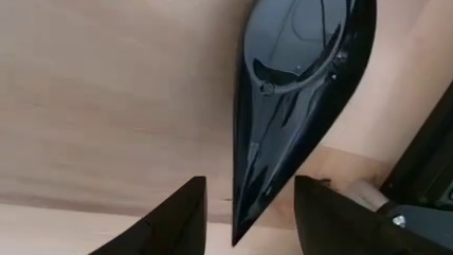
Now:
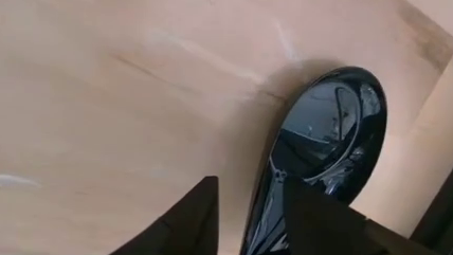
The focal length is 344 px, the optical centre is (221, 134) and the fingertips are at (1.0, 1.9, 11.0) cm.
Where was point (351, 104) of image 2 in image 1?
out of view
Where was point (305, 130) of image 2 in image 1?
[280, 30]
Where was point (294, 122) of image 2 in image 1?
[265, 19]
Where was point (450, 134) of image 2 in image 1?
[448, 47]
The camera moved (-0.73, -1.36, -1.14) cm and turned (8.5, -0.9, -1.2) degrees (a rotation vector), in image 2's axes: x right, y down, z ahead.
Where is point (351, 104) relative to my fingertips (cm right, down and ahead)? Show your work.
In image 1: out of view, so can't triangulate
Estimated depth ≈ 12.1 cm
Right of the camera = (x − centre x) × depth / focal length = (351 − 221) × 12.1 / 344 = 4.6 cm
Down from the camera = (y − centre y) × depth / focal length = (104 − 134) × 12.1 / 344 = -1.1 cm
Offset = (right, down, depth) − fingertips = (4.6, -1.1, 12.1) − (1.0, 1.9, 11.0) = (3.6, -3.0, 1.1) cm
Is that point where the fingertips would close? no
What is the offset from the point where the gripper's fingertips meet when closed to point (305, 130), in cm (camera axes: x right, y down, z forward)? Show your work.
In image 1: (280, 30)
Lens distortion: small
With the camera's turn undone = (280, 30) rotated by (-8.5, 0.9, 1.2) degrees = (285, 85)
Parallax in y = 85 − 130 = -45 px
Pixels from centre = 85 − 134 = -49 px
Depth = (focal length × move down − pixels from centre × move ahead) / parallax = (344 × (-1.36) − (-49) × (-1.14)) / (-45) = (-467.84 − 55.86) / (-45) = -523.7 / (-45) = 11.6 cm
Right of the camera = (x − centre x) × depth / focal length = (305 − 221) × 11.6 / 344 = 2.8 cm
Down from the camera = (y − centre y) × depth / focal length = (130 − 134) × 11.6 / 344 = -0.1 cm
Offset = (right, down, depth) − fingertips = (2.8, -0.1, 11.6) − (1.0, 1.9, 11.0) = (1.8, -2.0, 0.6) cm
Is that point where the fingertips would close? maybe
